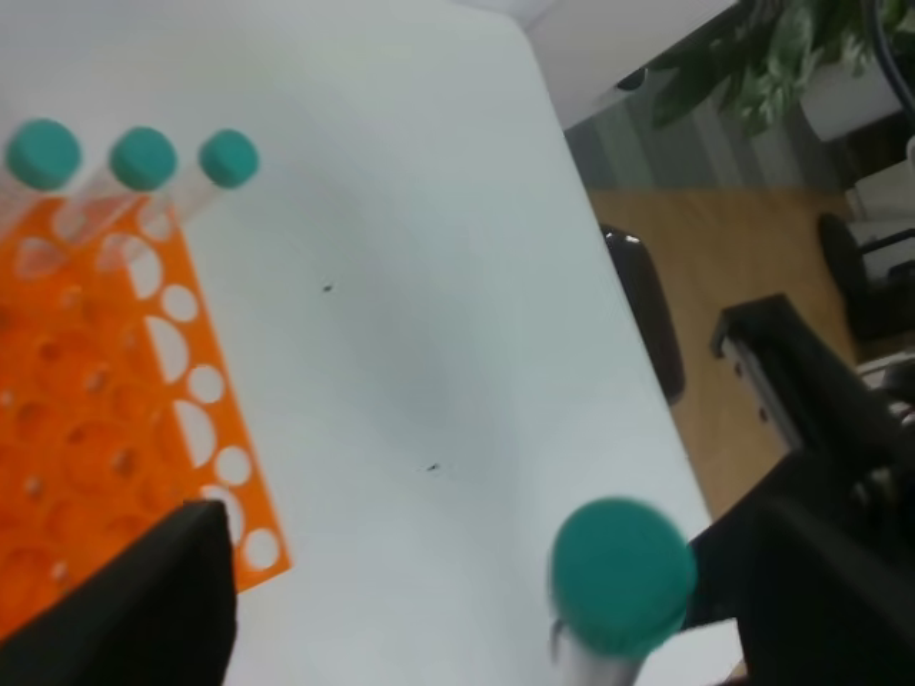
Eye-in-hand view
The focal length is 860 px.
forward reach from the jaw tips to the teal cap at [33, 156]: 14.0cm
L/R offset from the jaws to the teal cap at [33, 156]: Left by 12.1cm
